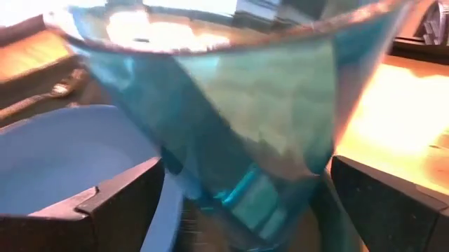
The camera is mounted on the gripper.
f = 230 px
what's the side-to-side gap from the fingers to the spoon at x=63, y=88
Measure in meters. 0.247 meters to the left or so.
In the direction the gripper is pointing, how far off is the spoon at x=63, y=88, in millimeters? Roughly 225 millimeters.
